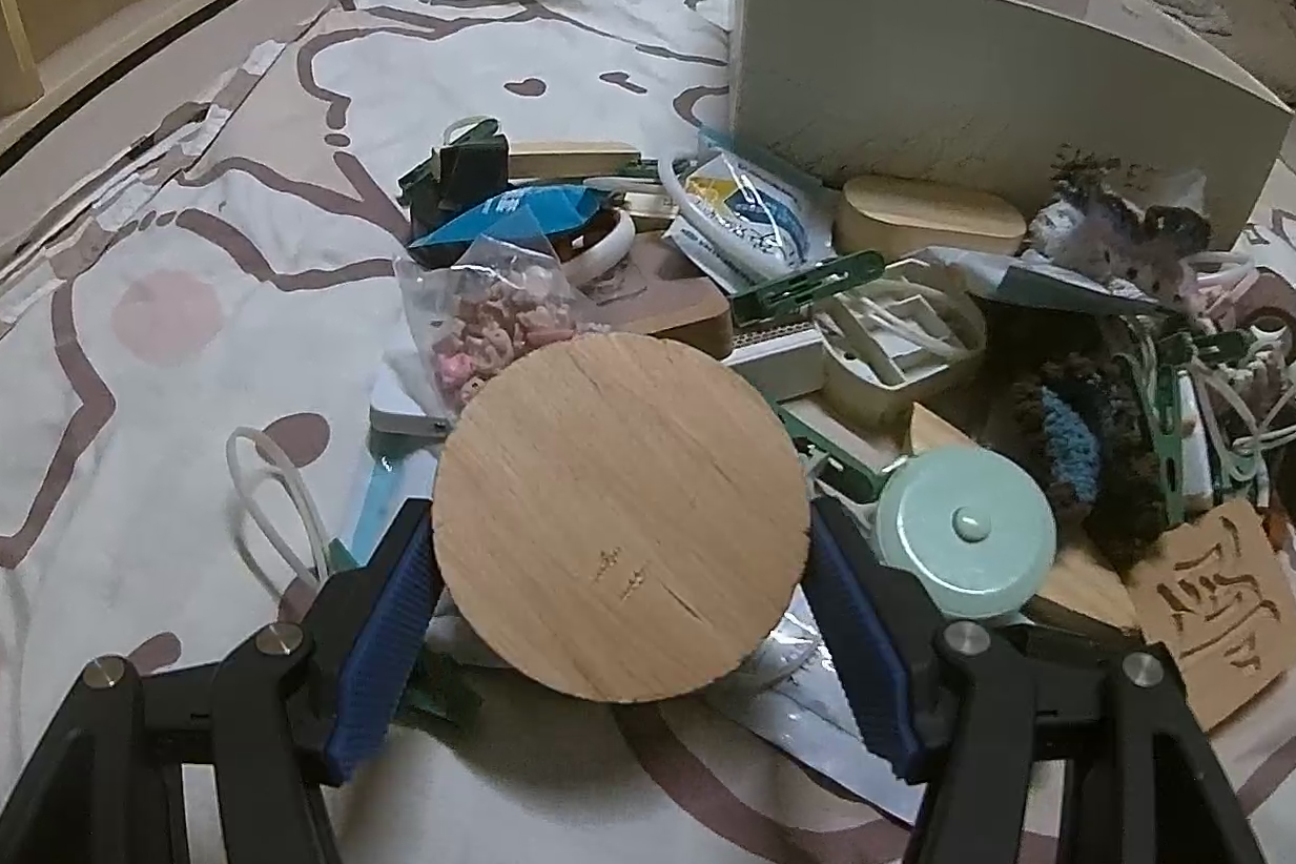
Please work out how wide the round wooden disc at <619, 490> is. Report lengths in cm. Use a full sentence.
A grasp on the round wooden disc at <619, 490> requires a jaw opening of about 6.3 cm.
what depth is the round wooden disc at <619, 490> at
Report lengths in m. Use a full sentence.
The distance between the lens and the round wooden disc at <619, 490> is 0.105 m.
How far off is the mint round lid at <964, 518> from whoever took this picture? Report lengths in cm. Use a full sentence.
The camera is separated from the mint round lid at <964, 518> by 13.5 cm.
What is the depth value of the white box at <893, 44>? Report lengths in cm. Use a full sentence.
Measured from the camera, the white box at <893, 44> is 21.3 cm away.
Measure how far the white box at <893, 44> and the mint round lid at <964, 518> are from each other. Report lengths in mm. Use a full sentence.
The white box at <893, 44> and the mint round lid at <964, 518> sit about 177 mm from each other.
